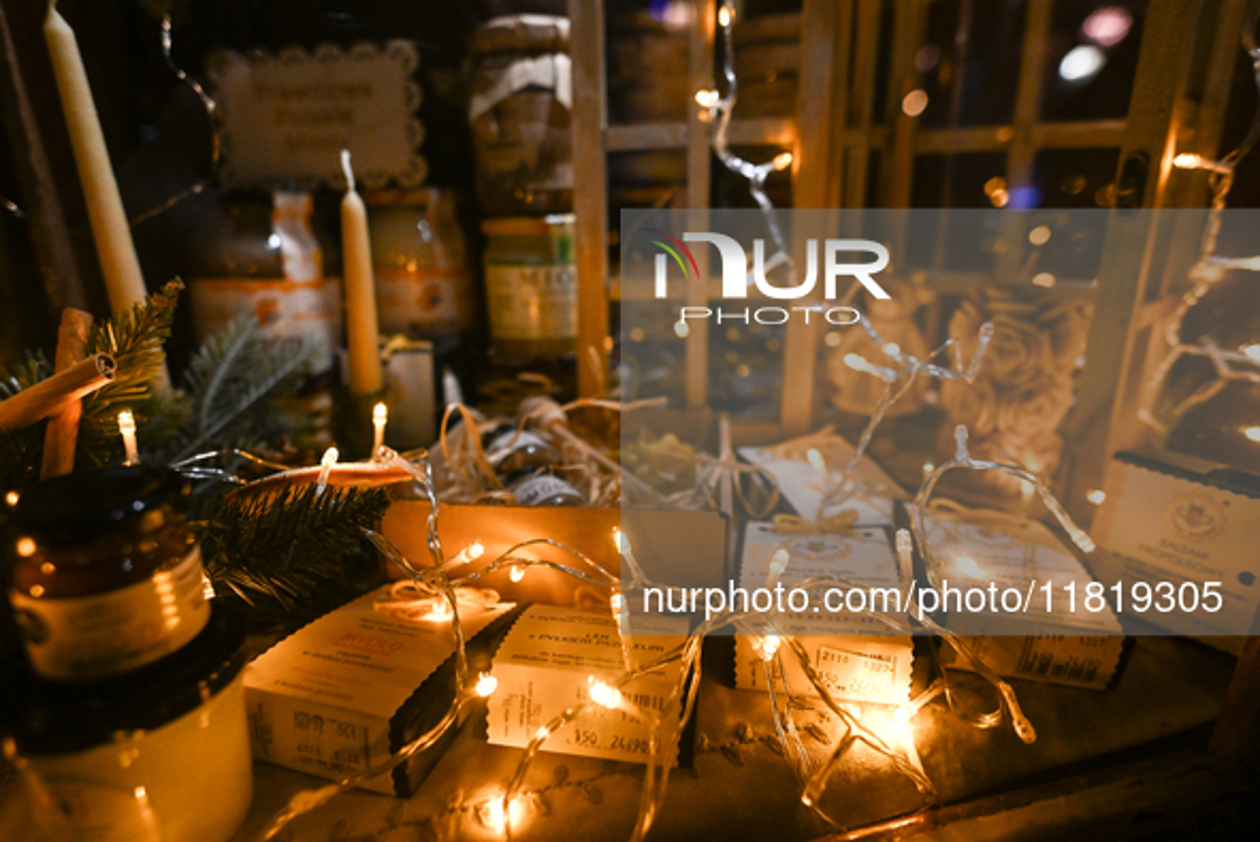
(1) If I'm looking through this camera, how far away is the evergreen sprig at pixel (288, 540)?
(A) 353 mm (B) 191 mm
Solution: A
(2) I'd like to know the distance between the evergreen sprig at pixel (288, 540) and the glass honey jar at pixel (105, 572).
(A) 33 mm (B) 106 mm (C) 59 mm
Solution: B
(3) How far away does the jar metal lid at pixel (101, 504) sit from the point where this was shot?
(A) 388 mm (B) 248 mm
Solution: B
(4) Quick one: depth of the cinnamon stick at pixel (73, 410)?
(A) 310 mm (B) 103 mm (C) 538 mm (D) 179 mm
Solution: A
